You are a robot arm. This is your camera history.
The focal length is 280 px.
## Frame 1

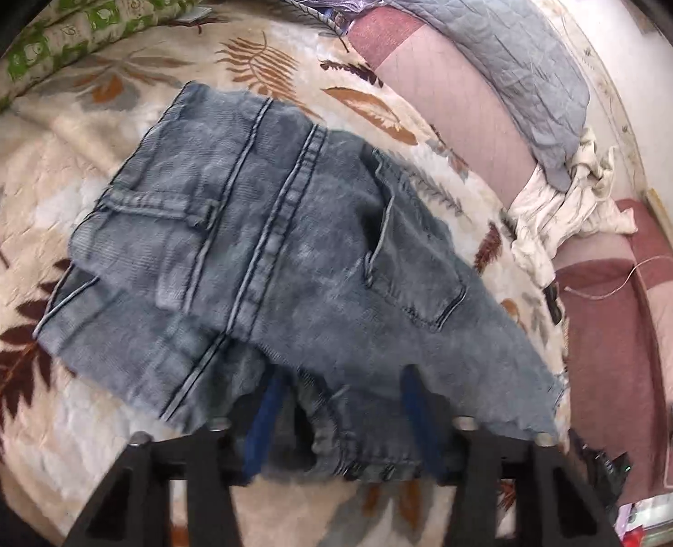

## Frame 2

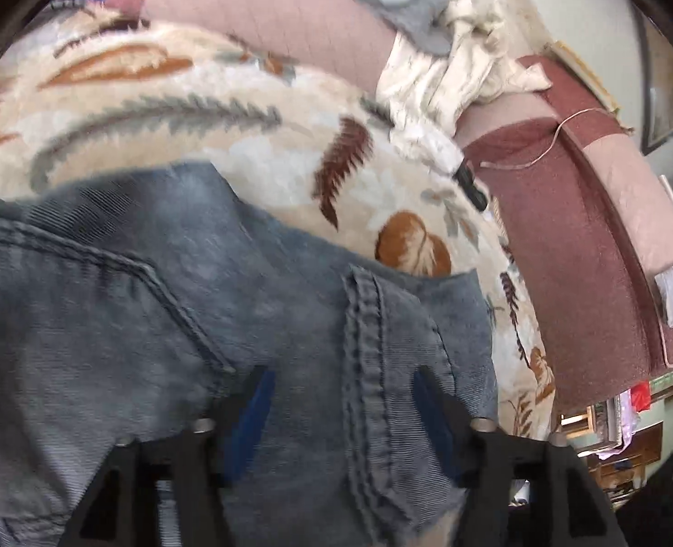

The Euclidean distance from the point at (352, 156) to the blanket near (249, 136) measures 5.3 inches.
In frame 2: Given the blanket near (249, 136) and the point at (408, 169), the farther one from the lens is the point at (408, 169).
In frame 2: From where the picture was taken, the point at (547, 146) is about 22.5 inches away.
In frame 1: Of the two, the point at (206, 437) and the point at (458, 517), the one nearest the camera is the point at (458, 517).
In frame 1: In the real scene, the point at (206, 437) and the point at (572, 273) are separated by 39.1 inches, point to point.
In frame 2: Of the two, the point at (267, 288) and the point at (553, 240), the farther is the point at (553, 240).
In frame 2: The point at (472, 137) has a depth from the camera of 24.5 inches.
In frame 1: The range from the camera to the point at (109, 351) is 3.2 inches.
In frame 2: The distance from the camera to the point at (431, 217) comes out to 14.8 inches.
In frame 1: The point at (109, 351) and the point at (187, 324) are 1.5 inches apart.
